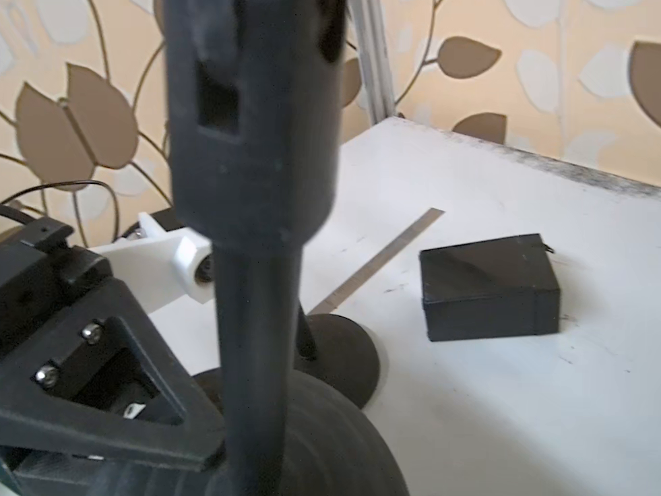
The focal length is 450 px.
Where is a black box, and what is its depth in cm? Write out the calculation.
Position in the image: (490, 290)
Edges: (487, 241), (494, 336)
Apparent size = √((494 − 487)² + (336 − 241)²) = 95 px
Actual size ≈ 7.8 cm
Depth = focal length × actual size / apparent size = 450 × 7.8 / 95 = 36.9 cm
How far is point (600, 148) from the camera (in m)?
0.498
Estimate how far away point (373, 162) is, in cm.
66.1
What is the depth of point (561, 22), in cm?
47.4
